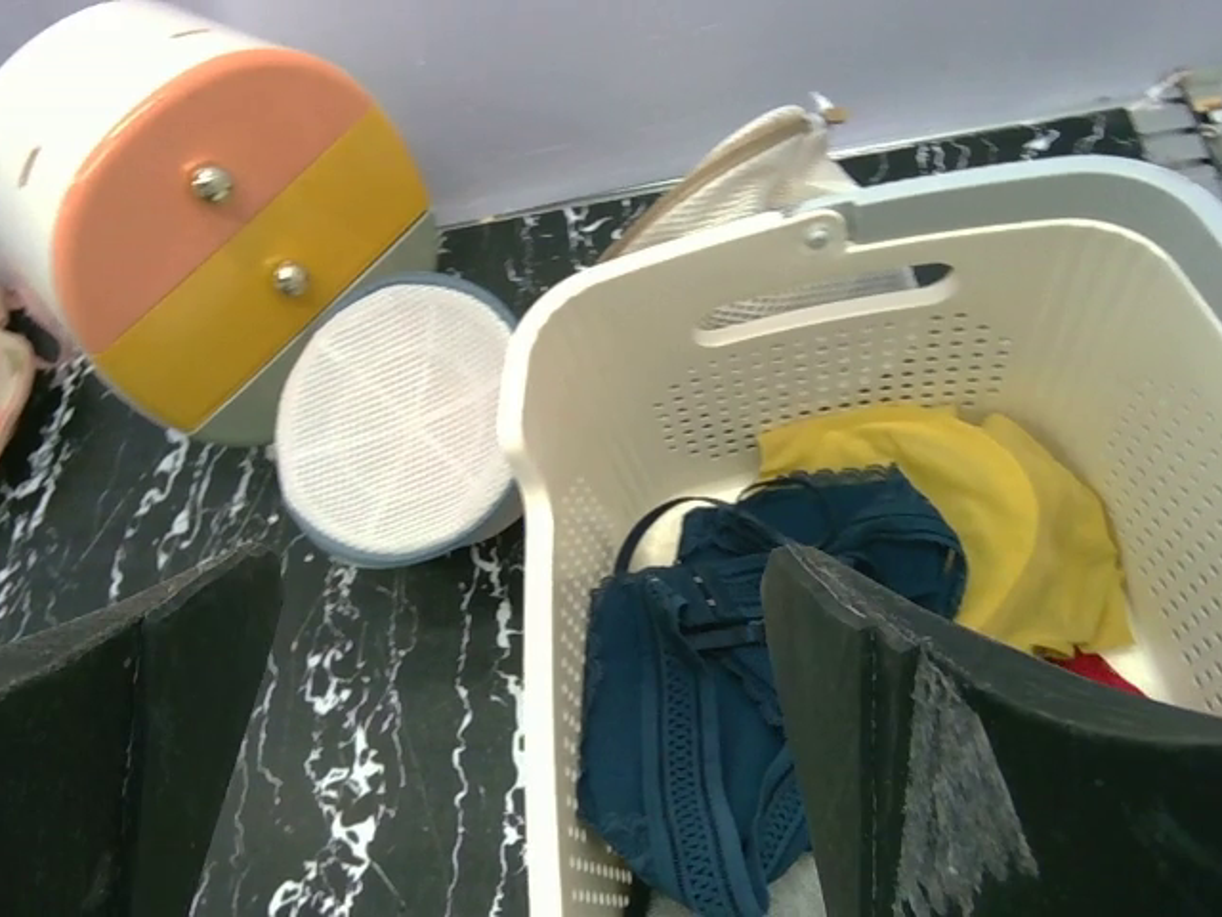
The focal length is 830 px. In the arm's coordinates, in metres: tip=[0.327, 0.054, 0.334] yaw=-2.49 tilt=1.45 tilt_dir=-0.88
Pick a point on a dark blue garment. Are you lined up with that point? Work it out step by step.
Dark blue garment: at (709, 705)
Where the gripper would land if lowered straight down: (700, 789)
Error right in the image ≈ 0.005 m
Error up in the image ≈ 0.036 m
Image right, in the arm's axes = (cos(yaw), sin(yaw)) = (cos(-2.49), sin(-2.49)) = (-0.795, -0.606)
Image up, in the arm's axes = (-sin(yaw), cos(yaw)) = (0.606, -0.795)
Move = error right × image right + error up × image up = 0.005 × (-0.795, -0.606) + 0.036 × (0.606, -0.795) = (0.018, -0.032) m
Goal = tip + move = (0.327, 0.054) + (0.018, -0.032) = (0.345, 0.022) m
Distance to move = √(0.018² + (-0.032)²) = 0.037 m
Lined up (within 0.02 m)? 0.037 ≥ 0.02, so no
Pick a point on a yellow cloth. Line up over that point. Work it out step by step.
Yellow cloth: at (976, 497)
Where the gripper would land if lowered straight down: (700, 789)
Error right in the image ≈ 0.140 m
Error up in the image ≈ 0.131 m
Image right, in the arm's axes = (cos(yaw), sin(yaw)) = (cos(-2.49), sin(-2.49)) = (-0.795, -0.606)
Image up, in the arm's axes = (-sin(yaw), cos(yaw)) = (0.606, -0.795)
Move = error right × image right + error up × image up = 0.140 × (-0.795, -0.606) + 0.131 × (0.606, -0.795) = (-0.032, -0.189) m
Goal = tip + move = (0.327, 0.054) + (-0.032, -0.189) = (0.295, -0.135) m
Distance to move = √((-0.032)² + (-0.189)²) = 0.192 m
Lined up before moving (within 0.02 m)? 0.192 ≥ 0.02, so no
